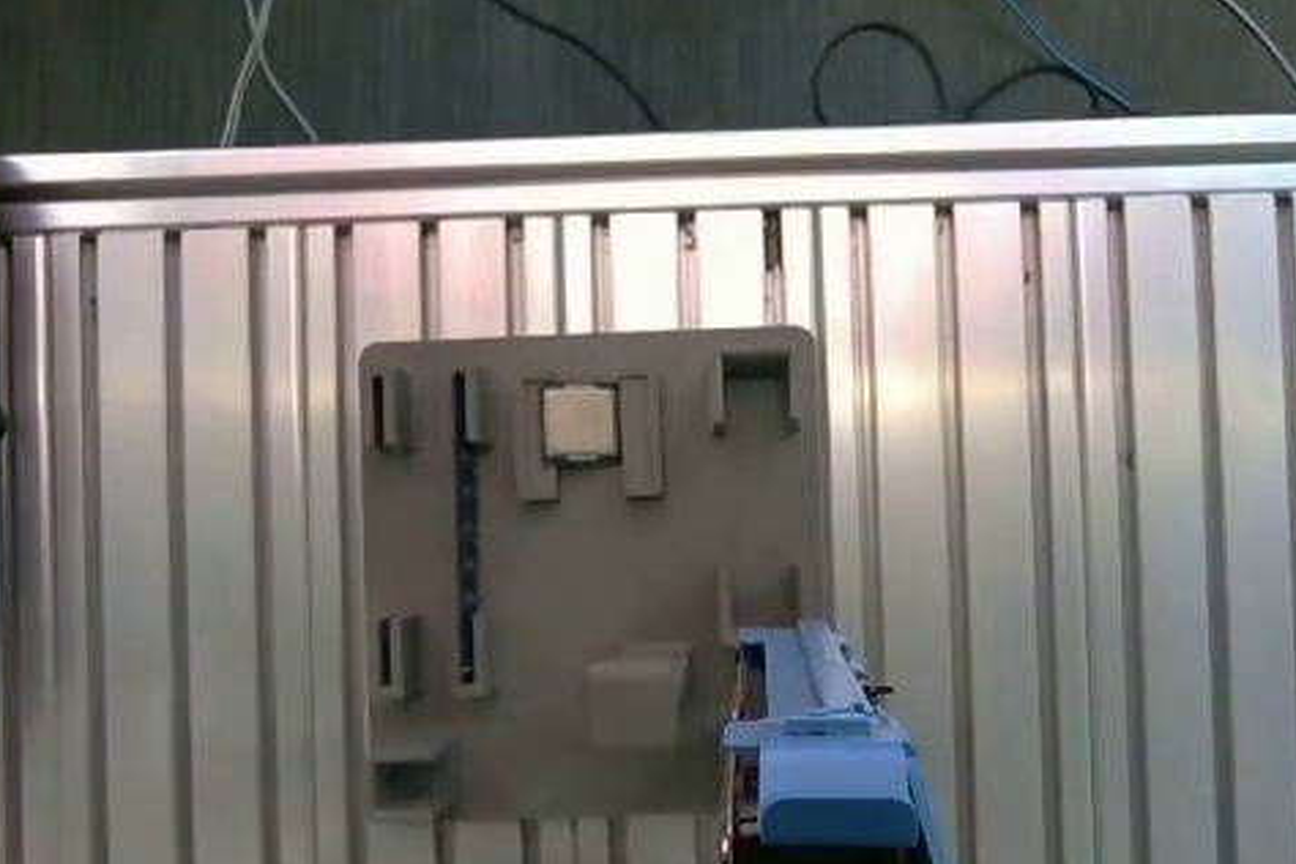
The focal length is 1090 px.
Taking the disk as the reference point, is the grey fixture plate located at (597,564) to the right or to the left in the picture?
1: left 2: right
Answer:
1
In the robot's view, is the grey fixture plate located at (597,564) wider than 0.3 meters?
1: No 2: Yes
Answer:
1
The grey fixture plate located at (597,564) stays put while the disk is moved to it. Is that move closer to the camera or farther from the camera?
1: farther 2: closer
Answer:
1
